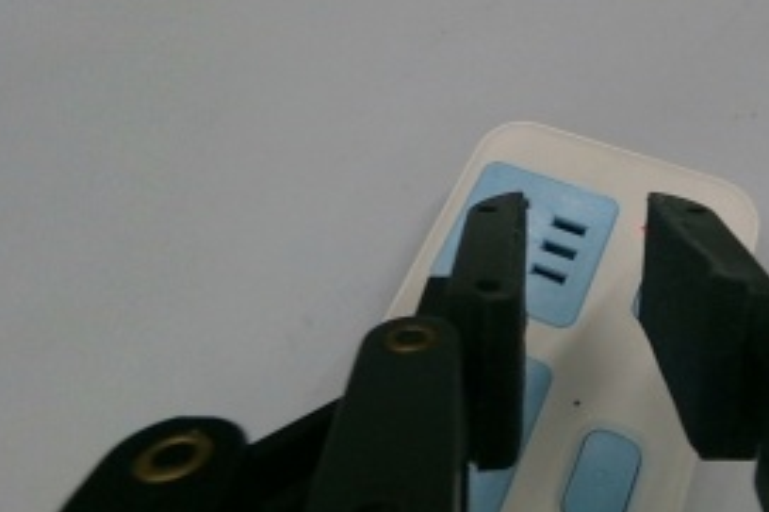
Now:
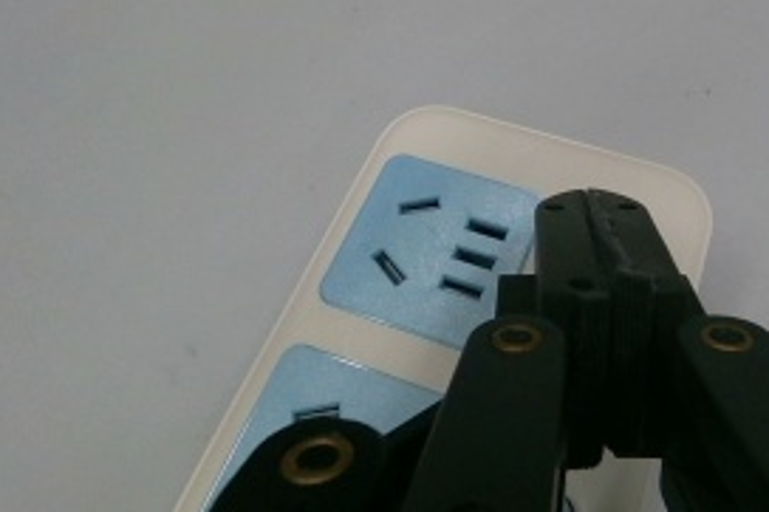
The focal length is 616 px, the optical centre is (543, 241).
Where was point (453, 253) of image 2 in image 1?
[541, 245]
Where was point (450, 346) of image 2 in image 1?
[548, 324]
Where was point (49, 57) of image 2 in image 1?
[176, 66]
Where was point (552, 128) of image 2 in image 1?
[615, 142]
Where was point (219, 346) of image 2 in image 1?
[328, 319]
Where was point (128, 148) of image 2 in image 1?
[246, 147]
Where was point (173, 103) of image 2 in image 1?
[284, 109]
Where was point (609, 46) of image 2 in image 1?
[665, 71]
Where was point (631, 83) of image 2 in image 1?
[685, 105]
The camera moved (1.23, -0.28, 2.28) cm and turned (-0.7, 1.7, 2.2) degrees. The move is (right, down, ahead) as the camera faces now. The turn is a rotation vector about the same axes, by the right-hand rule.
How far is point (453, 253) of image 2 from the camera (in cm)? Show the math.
Match in image 1: (541, 245)
Lens distortion: small
Corrected for the turn = (541, 245) rotated by (0.7, -1.7, -2.2) degrees = (523, 238)
Parallax in x = 523 - 453 = 70 px
Pixels from centre = 523 - 543 = -20 px
Depth = (focal length * move right - pixels from centre * move ahead) / parallax = (616 * 1.23 - (-20) * 2.28) / 70 = (757.68 - (-45.6)) / 70 = 803.28 / 70 = 11.5 cm
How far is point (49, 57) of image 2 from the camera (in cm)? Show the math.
Match in image 1: (176, 66)
Lens distortion: small
Corrected for the turn = (176, 66) rotated by (0.7, -1.7, -2.2) degrees = (143, 69)
Parallax in x = 143 - 49 = 94 px
Pixels from centre = 143 - 543 = -400 px
Depth = (focal length * move right - pixels from centre * move ahead) / parallax = (616 * 1.23 - (-400) * 2.28) / 94 = (757.68 - (-912)) / 94 = 1669.68 / 94 = 17.8 cm
